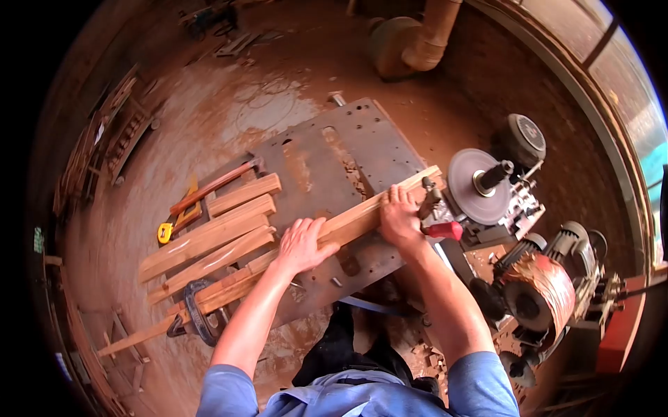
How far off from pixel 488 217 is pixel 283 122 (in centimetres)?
152.7

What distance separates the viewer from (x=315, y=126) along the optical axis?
0.612 meters

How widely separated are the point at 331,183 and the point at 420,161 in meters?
0.269

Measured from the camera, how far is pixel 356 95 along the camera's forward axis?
1618mm

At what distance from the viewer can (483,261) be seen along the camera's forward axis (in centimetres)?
82.0

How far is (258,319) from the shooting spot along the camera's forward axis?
0.322m

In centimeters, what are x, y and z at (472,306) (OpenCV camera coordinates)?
(19.1, 14.8, 27.7)

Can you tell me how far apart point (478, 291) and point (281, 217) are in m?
0.649

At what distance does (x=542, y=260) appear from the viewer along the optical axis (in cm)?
33.2

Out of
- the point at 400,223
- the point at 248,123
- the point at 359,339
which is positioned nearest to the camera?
the point at 400,223

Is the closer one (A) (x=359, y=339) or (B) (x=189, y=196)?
(B) (x=189, y=196)

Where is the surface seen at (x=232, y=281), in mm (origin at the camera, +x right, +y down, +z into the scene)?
(-295, 169, 452)

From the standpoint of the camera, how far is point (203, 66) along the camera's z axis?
1577 millimetres

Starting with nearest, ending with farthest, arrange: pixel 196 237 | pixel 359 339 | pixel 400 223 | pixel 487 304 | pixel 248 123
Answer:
pixel 400 223
pixel 196 237
pixel 487 304
pixel 359 339
pixel 248 123

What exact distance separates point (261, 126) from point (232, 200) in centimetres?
122.7

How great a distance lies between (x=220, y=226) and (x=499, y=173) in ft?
2.457

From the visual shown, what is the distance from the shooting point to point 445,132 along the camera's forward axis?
5.259 ft

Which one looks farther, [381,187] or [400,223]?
[381,187]

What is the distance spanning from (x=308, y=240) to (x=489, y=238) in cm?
61.9

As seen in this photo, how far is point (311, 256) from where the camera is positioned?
43.6 centimetres

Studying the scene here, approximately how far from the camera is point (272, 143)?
590 mm

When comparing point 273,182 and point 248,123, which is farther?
point 248,123

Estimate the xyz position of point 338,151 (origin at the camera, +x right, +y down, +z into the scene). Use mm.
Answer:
(-37, -176, 588)
